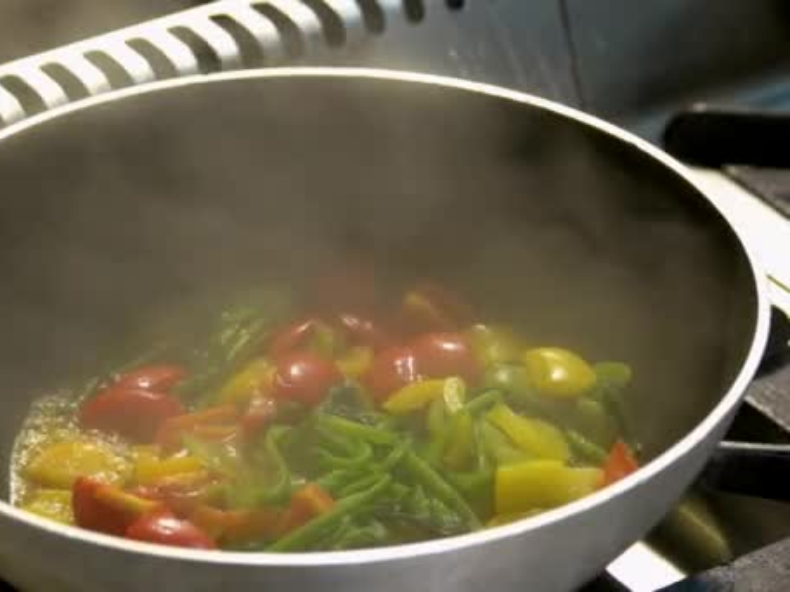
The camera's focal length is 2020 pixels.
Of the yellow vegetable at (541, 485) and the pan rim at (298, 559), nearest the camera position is the pan rim.
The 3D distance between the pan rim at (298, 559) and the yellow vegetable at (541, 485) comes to 15.2 centimeters.
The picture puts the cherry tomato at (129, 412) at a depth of 76.0 centimeters.
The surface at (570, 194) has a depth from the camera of 75.7 centimeters.
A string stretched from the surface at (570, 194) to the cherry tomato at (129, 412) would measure 18.5 centimeters.
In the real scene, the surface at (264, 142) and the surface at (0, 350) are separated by 12.9 centimeters, point to point.
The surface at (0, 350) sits 75.9 centimeters from the camera.
